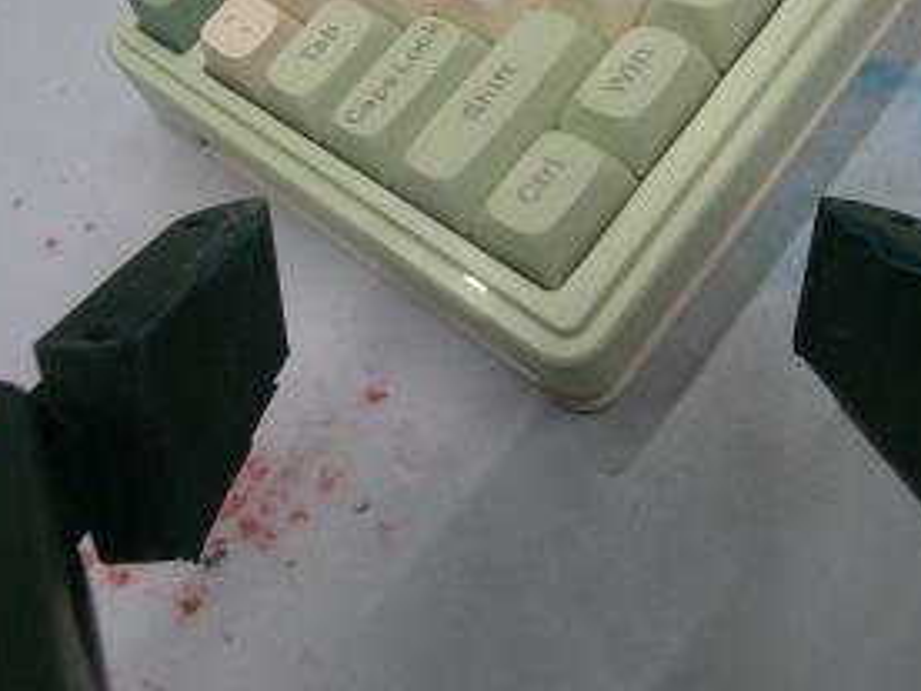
Q: The Ctrl key near x=555, y=191 — depth? A rough figure will do. Tell me briefly.
A: About 4in.
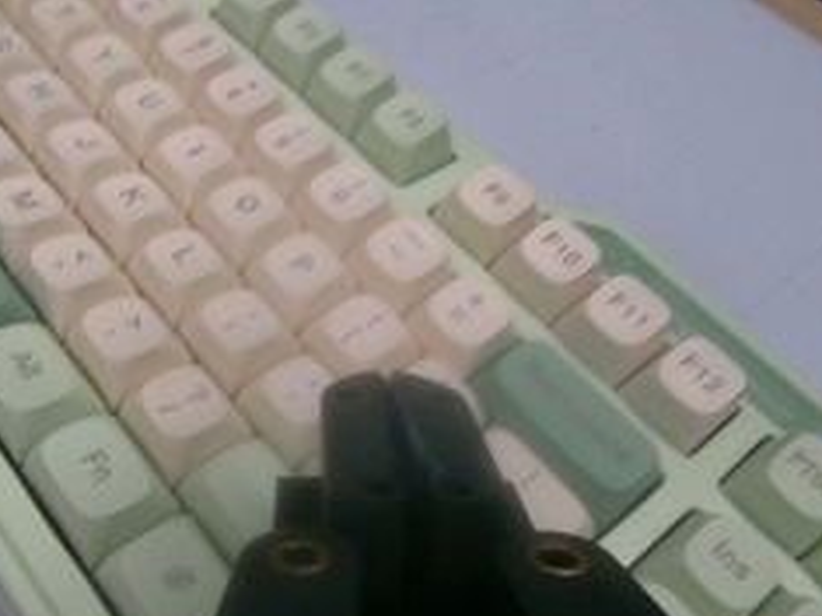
Q: The green enter key near x=564, y=425 — depth? A rough figure will do. Tell me briefly.
A: About 5in.
